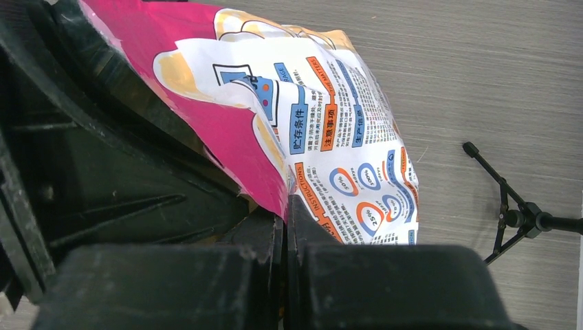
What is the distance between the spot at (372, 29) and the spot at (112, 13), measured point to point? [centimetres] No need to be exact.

39cm or so.

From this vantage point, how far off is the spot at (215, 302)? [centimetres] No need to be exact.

It's 3cm away.

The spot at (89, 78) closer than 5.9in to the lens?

Yes.

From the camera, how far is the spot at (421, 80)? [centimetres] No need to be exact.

About 43cm from the camera.

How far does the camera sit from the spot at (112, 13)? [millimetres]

Roughly 128mm from the viewpoint.

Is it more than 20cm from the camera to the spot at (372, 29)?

Yes.

